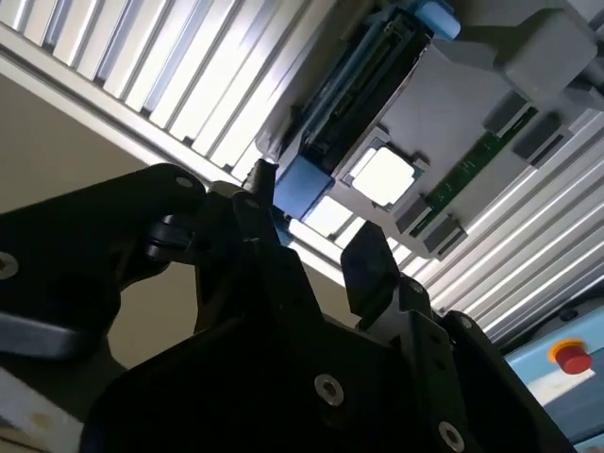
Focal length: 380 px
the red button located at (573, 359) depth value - 37 cm
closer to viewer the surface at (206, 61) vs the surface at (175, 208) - the surface at (175, 208)
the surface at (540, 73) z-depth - 15 cm
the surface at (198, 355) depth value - 7 cm
